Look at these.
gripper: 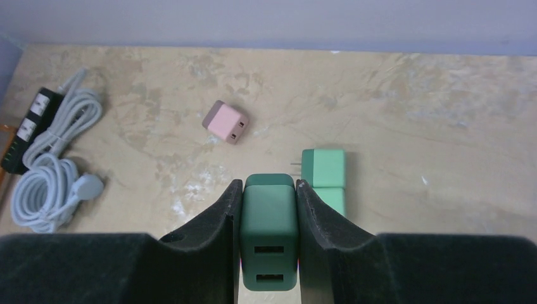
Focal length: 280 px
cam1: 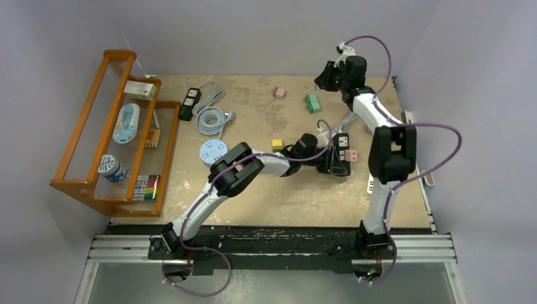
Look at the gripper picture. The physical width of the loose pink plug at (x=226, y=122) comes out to 51mm.
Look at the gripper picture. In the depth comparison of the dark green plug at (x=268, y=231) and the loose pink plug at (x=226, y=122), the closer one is the dark green plug.
